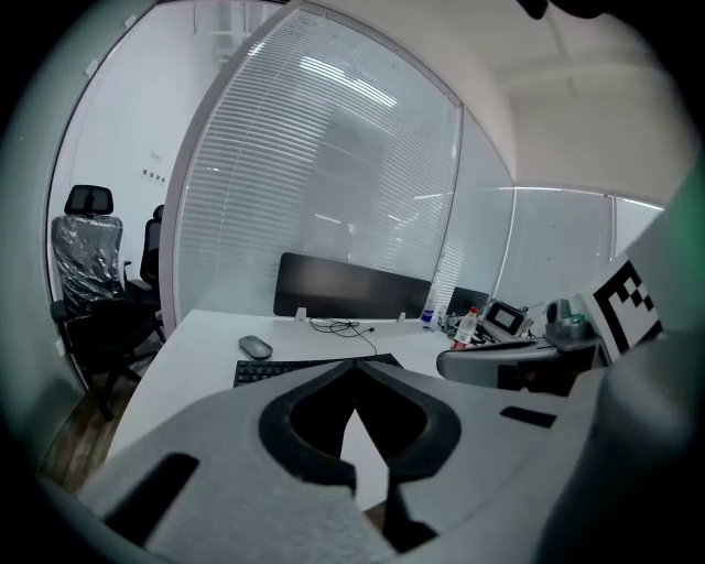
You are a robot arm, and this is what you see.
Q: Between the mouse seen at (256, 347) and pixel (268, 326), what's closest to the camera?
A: The mouse seen at (256, 347)
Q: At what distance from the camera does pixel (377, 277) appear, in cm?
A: 73 centimeters
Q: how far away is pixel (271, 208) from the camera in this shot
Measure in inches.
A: 20 inches
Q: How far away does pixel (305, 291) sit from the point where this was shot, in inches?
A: 24 inches
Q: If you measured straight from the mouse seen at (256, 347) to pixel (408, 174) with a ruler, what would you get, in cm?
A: 93 centimeters
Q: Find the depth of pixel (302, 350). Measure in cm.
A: 45 centimeters
